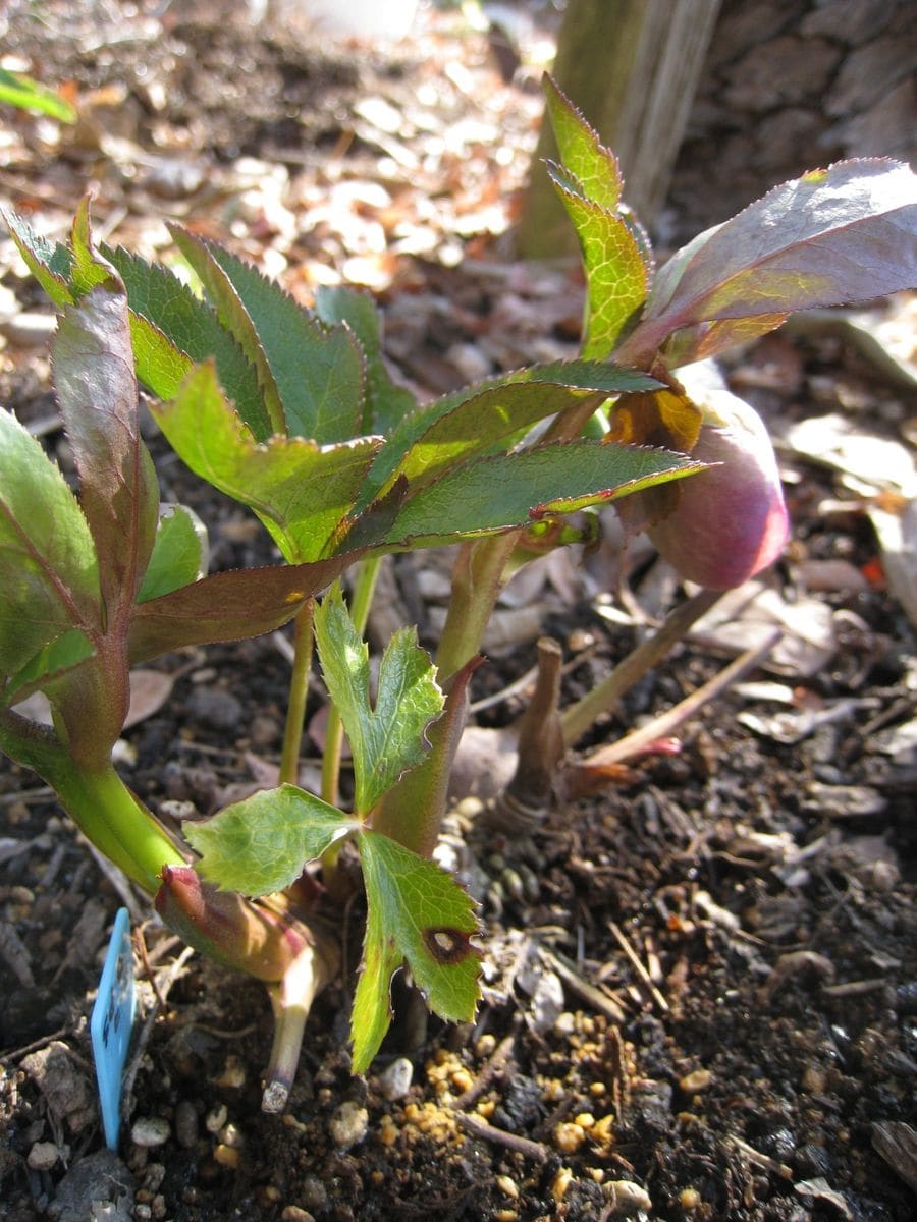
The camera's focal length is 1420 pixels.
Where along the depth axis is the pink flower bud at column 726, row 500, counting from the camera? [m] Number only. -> 0.270
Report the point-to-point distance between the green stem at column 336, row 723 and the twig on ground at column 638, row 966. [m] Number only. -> 0.096
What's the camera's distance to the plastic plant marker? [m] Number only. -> 0.270
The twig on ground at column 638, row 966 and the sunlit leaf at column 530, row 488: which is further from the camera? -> twig on ground
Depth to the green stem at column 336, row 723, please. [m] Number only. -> 0.290
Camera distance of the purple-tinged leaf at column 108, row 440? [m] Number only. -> 0.222
